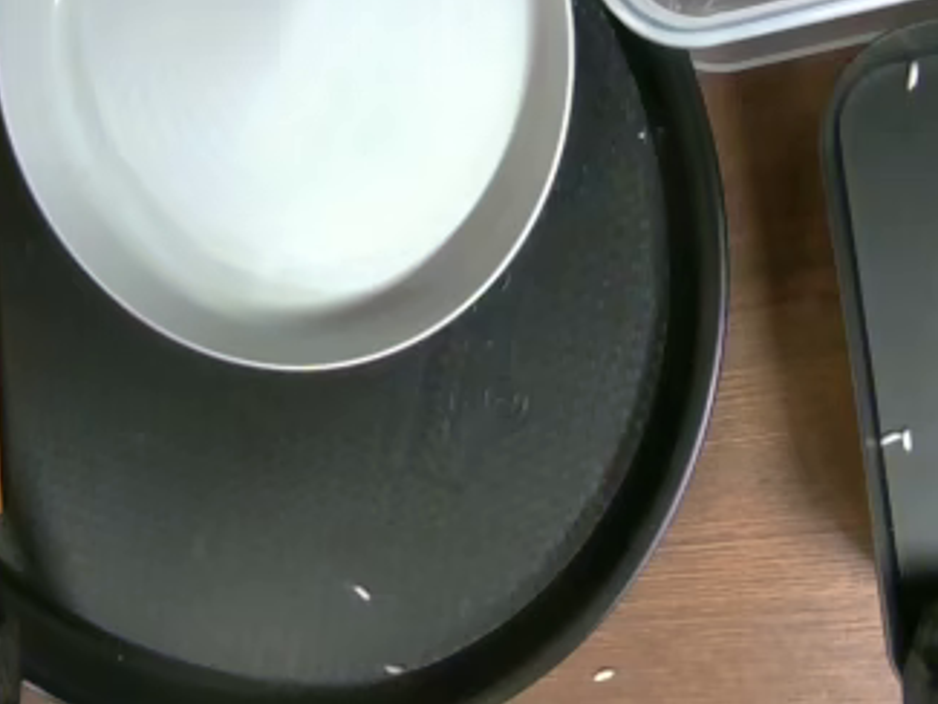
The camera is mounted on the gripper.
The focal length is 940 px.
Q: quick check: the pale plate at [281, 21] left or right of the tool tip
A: Left.
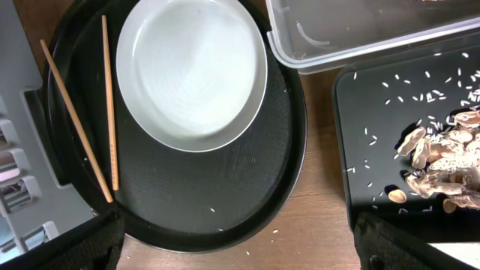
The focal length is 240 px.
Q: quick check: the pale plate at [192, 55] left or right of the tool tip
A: Left.
